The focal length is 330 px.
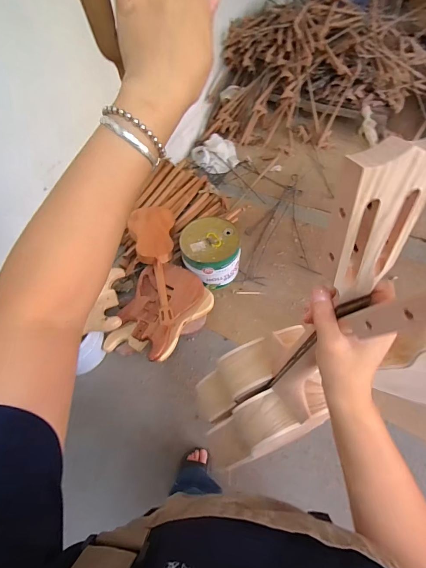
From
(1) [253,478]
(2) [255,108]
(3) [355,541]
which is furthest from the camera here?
(2) [255,108]

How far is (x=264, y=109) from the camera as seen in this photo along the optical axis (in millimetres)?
2148

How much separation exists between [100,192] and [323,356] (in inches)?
9.10

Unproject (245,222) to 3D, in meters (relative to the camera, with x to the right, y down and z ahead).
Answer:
(0.189, -0.362, 1.939)

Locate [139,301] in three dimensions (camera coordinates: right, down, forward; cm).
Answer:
(-34.3, 8.4, 152.2)

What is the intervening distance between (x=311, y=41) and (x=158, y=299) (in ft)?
5.91

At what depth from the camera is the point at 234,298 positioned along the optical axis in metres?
1.63

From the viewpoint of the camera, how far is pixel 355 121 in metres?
2.12

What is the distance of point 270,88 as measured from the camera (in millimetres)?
2111

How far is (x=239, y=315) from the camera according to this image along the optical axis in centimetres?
157.8

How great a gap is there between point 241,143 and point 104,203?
212.5 centimetres

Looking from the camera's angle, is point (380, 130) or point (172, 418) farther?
point (380, 130)

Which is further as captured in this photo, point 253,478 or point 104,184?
point 253,478

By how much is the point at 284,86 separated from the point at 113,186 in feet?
7.50

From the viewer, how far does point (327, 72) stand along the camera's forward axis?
2.12 m

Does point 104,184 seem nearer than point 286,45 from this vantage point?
Yes

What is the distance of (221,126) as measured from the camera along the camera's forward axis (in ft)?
7.18

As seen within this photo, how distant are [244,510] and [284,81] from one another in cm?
239.3

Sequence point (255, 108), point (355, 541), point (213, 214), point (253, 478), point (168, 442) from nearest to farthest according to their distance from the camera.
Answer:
1. point (355, 541)
2. point (253, 478)
3. point (168, 442)
4. point (213, 214)
5. point (255, 108)

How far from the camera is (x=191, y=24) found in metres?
0.26

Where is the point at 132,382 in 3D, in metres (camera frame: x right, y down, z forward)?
(-0.352, 0.435, 1.417)

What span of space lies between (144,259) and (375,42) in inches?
75.43

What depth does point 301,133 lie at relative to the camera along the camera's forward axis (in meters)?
2.15
